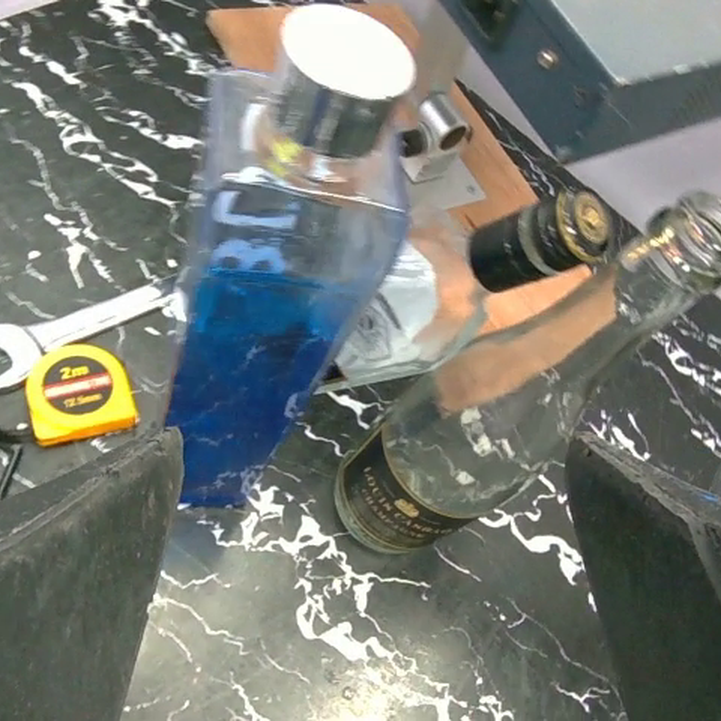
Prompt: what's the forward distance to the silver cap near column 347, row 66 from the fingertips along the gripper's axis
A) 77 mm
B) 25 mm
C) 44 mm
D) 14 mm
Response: A) 77 mm

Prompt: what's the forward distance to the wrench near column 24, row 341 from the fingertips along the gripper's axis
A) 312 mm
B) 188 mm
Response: B) 188 mm

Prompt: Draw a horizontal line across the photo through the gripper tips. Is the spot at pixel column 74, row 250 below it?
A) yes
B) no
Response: B) no

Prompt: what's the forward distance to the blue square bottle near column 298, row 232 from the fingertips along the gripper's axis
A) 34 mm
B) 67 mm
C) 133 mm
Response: B) 67 mm

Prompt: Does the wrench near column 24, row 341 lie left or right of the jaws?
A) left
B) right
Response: A) left

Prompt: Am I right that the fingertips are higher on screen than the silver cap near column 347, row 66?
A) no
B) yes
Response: A) no

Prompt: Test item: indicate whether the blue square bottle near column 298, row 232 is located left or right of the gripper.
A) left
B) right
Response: A) left

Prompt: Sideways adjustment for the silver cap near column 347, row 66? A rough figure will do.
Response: 6 mm left

